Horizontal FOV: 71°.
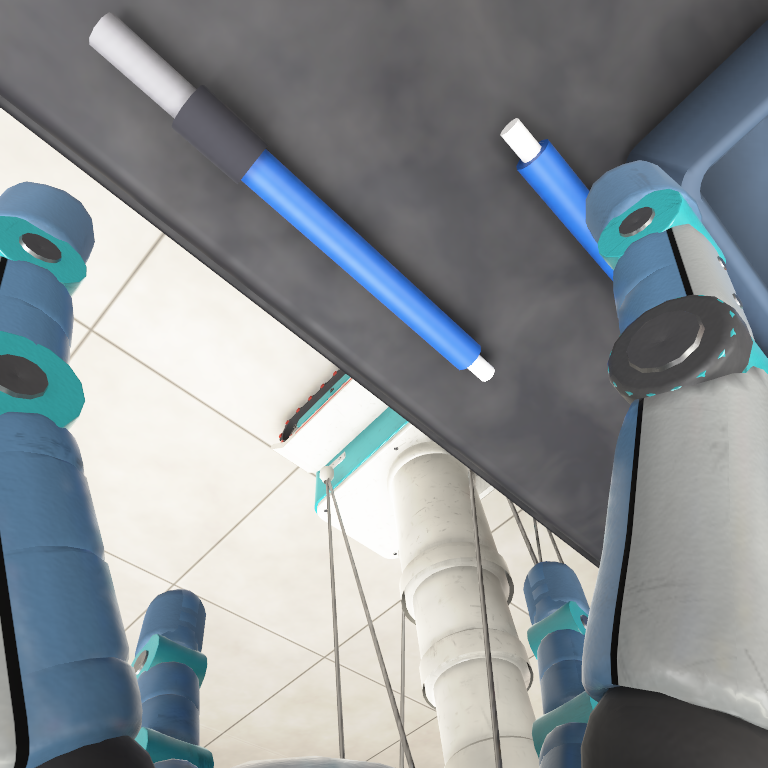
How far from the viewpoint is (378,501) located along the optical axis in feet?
3.585

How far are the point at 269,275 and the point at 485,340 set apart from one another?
110 millimetres

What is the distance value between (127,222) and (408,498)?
28.69 inches

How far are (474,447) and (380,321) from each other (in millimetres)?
95

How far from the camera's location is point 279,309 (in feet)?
0.849

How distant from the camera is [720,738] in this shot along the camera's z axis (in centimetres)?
3.9

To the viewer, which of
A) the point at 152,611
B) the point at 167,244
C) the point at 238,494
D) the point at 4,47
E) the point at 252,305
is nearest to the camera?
the point at 152,611

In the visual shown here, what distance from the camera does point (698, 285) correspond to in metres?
0.066

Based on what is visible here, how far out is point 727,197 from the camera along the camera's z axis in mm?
236

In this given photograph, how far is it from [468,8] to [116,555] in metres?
1.559

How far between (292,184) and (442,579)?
67.8 cm

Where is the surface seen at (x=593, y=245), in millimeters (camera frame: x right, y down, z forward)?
(92, -61, 236)

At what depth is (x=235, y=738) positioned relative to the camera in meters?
1.922

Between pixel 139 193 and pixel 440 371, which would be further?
pixel 440 371

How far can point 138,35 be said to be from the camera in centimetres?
19.7

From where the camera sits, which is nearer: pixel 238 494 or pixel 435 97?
pixel 435 97

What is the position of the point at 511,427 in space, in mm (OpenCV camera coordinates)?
(71, 24, 300)

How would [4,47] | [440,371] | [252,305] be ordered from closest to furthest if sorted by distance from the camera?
1. [4,47]
2. [440,371]
3. [252,305]

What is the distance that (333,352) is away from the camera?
273mm

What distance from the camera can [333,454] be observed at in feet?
3.803

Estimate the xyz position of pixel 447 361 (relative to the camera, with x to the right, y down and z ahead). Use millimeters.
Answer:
(32, -11, 276)

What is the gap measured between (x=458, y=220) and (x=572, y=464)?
0.162 metres
